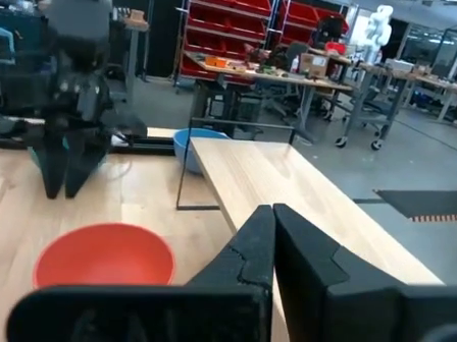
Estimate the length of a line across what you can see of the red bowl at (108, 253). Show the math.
Actual size: about 14.6 cm
Edges: (40, 256), (172, 253)
Size in pixels = sqrt((172 - 40)^2 + (256 - 253)^2) = 132 px
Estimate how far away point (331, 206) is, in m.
0.44
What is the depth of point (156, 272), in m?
0.41
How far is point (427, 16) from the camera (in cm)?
499.4
